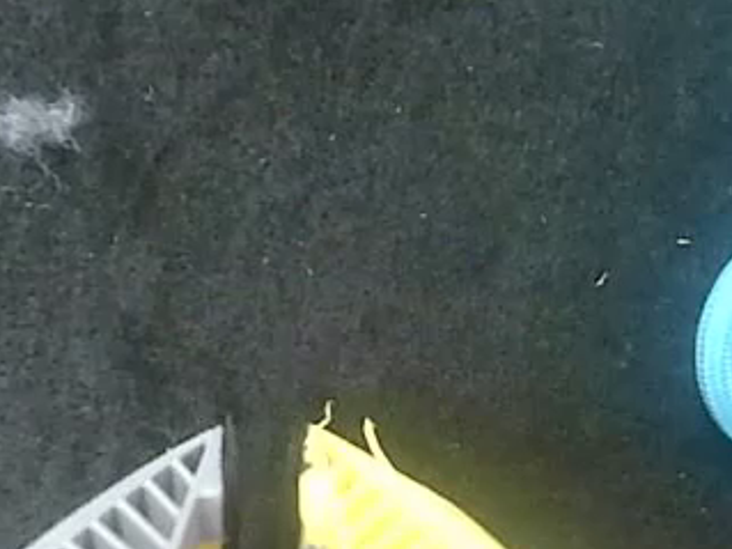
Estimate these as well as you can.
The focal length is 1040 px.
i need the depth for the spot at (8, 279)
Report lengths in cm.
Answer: The depth is 15.2cm.
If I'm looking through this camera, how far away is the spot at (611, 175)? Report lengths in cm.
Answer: Its depth is about 15.8cm.
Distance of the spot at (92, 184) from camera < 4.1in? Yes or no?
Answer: no
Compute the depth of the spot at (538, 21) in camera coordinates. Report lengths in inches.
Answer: Roughly 6.4in from the viewpoint.
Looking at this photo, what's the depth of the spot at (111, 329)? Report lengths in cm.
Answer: I'd estimate 15.2cm.
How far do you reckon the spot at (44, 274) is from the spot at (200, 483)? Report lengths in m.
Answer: roughly 0.048m
